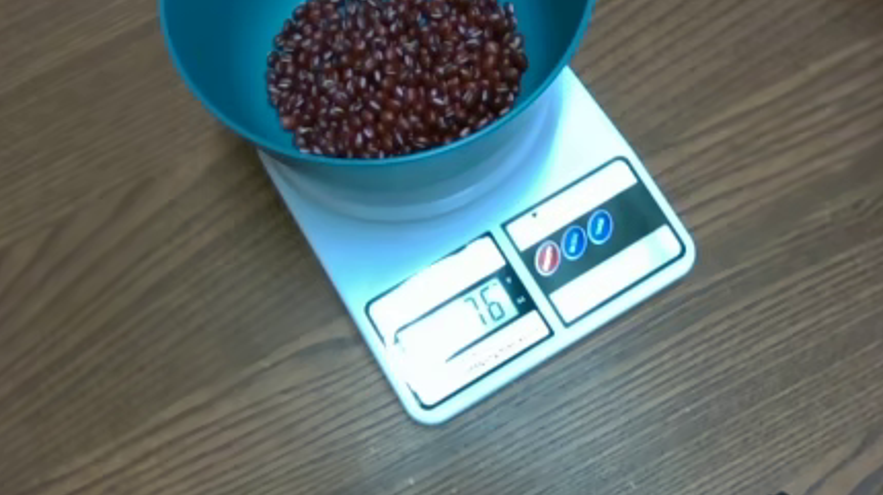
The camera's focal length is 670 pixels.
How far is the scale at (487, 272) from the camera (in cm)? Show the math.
Actual span ~ 15.2 cm
Edges: (341, 296), (618, 132)
Span in pixels = sqrt((618 - 341)**2 + (296 - 132)**2) = 322 px
Depth = focal length * actual span / span in pixels = 670 * 15.2 / 322 = 31.6 cm
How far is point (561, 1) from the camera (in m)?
0.275
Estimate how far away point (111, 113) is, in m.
0.365
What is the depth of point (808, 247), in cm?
31.9
